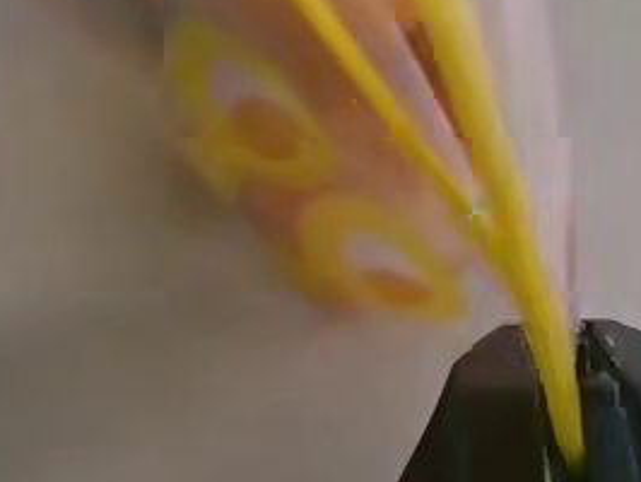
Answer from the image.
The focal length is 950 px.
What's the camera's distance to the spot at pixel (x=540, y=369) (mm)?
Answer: 71 mm from the camera.
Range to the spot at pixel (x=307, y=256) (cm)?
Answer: Close to 17.4 cm.
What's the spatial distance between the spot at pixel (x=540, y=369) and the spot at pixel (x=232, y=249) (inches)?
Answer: I get 4.2 in.
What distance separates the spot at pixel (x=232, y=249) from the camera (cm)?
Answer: Roughly 17.3 cm.
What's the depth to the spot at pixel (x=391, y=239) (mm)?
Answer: I'd estimate 161 mm.
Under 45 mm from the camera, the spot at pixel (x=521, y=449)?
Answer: No.
